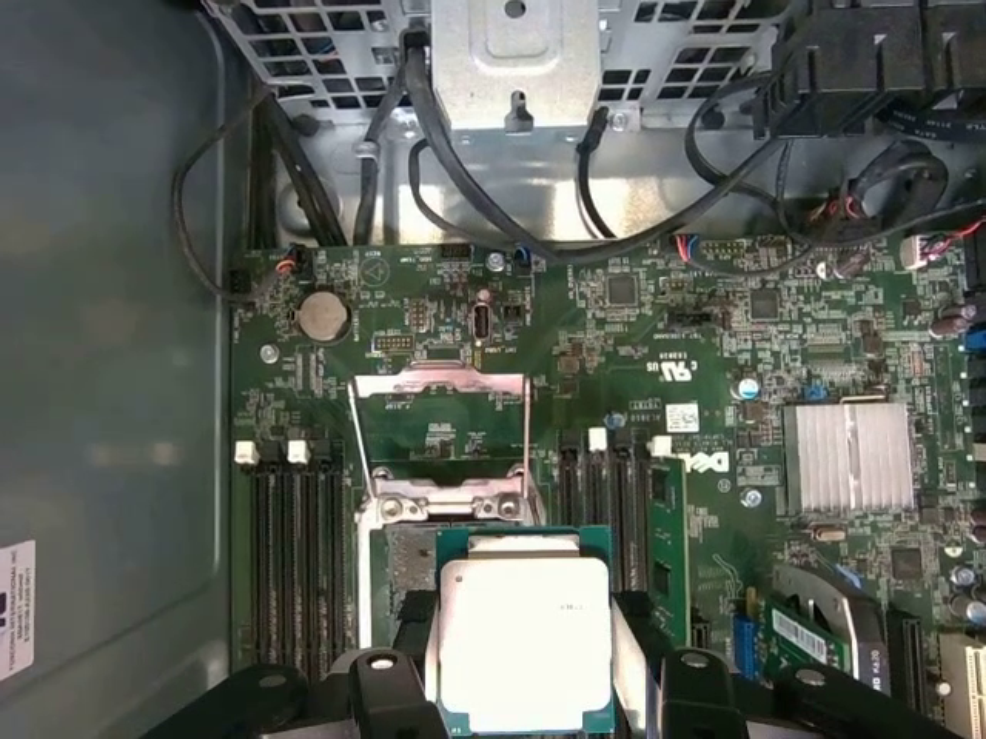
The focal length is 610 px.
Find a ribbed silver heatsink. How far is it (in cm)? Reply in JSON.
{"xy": [846, 453], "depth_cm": 23.5}
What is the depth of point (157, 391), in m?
0.203
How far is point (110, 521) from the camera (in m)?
0.177
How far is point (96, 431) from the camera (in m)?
0.171
